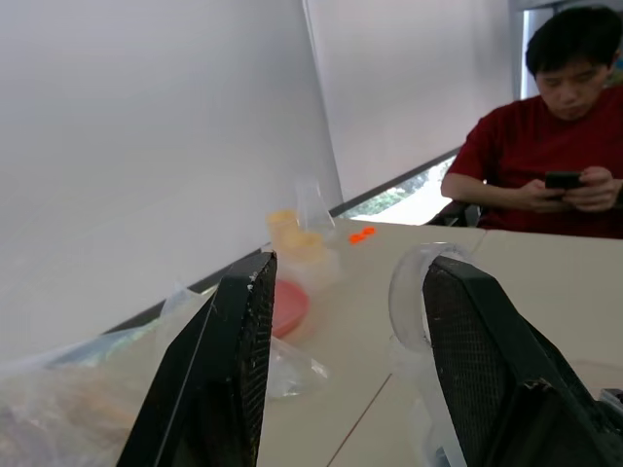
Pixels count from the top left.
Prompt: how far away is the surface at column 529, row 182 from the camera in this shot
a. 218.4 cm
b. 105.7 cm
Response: b

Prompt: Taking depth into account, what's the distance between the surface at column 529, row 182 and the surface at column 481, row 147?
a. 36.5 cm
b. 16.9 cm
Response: b

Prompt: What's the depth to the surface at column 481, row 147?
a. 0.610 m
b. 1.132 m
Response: b

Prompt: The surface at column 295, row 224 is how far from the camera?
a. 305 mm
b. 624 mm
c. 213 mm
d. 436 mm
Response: b

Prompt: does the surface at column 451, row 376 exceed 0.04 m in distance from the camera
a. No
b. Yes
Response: b

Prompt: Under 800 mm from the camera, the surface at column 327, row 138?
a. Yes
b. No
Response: b

